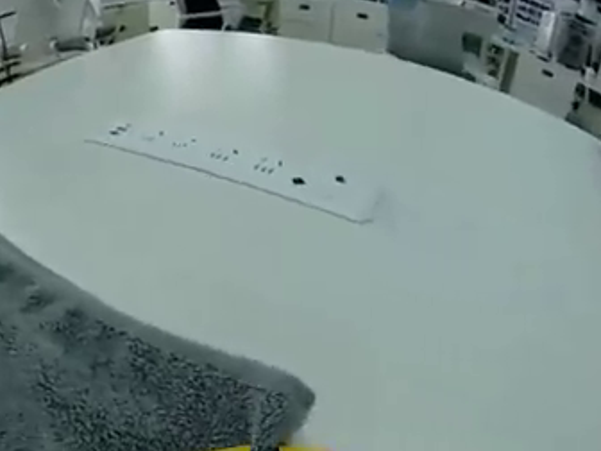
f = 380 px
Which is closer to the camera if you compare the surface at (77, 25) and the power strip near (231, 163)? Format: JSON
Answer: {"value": "power strip near (231, 163)"}
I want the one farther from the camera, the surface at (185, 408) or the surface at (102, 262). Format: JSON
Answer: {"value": "surface at (102, 262)"}
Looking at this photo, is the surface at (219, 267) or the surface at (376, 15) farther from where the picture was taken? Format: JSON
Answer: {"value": "surface at (376, 15)"}
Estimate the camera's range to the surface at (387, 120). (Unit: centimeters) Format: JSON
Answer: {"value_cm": 41.5}
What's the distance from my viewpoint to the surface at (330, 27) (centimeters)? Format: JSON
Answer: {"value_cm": 230.0}
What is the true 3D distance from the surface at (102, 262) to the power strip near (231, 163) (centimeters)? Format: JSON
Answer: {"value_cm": 13.6}
